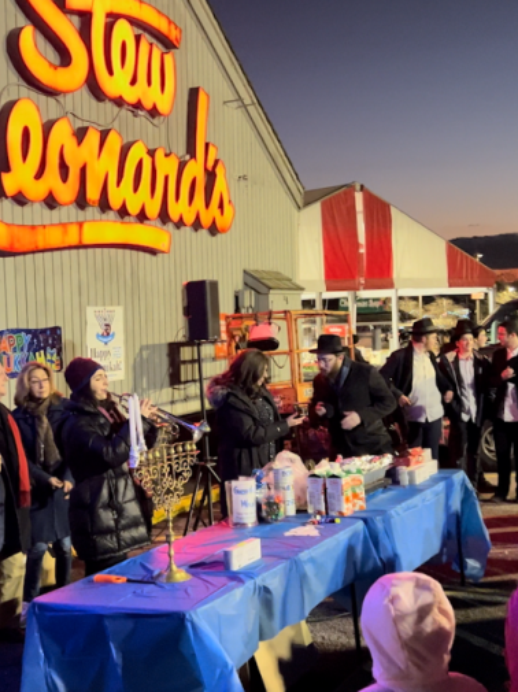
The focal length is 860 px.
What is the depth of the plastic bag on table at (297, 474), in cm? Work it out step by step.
Edge pixels: (269, 463), (306, 509)
Physical span: about 36.1 cm
Span in the image = sqrt((306 - 269)^2 + (509 - 463)^2) = 59 px
Depth = focal length * physical span / span in the image = 860 * 36.1 / 59 = 526.2 cm
